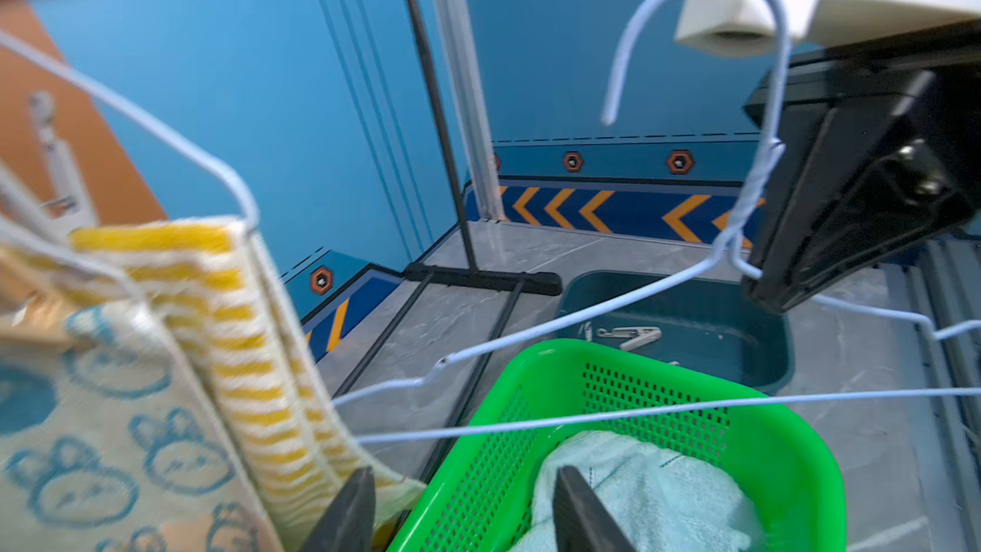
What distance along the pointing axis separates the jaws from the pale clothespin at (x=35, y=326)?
0.058 metres
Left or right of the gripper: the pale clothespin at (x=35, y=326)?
left
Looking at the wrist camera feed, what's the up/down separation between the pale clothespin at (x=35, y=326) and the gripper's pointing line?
0.004 metres up
